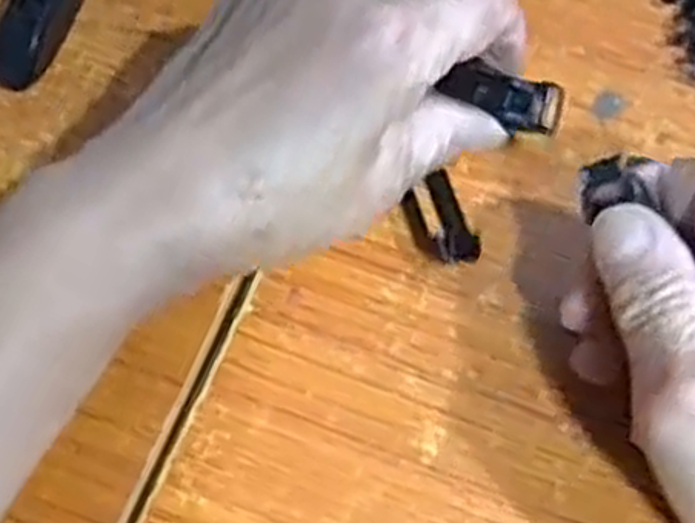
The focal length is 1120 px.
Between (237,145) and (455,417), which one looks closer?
(237,145)

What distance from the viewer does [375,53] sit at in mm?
295

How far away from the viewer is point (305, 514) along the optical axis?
33.0cm

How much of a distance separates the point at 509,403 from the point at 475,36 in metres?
0.112

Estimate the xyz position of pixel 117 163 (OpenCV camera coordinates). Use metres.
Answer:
(-0.060, -0.026, 0.299)

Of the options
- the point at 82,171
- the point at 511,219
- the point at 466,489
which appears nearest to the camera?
the point at 82,171

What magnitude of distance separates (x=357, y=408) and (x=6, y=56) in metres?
0.175

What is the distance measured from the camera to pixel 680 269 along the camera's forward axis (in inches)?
11.30

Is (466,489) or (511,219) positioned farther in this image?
(511,219)

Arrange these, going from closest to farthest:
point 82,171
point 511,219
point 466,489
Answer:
1. point 82,171
2. point 466,489
3. point 511,219

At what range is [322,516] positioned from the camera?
330 mm

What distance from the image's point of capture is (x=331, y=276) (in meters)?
0.361

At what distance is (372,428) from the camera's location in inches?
13.44

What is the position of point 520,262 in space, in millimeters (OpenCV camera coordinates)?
(57, 0, 364)

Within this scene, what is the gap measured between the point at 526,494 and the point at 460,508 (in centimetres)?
2.0

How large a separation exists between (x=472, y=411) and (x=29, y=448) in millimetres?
129

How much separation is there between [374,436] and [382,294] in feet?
0.153

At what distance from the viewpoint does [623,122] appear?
385 mm

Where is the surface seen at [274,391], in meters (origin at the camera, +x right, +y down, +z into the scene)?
(-0.022, 0.040, 0.348)

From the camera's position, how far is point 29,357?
0.292m

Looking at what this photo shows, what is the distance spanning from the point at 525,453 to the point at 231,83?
0.139 metres

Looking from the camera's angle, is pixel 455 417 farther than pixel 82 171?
Yes

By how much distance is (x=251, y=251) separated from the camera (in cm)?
30.5
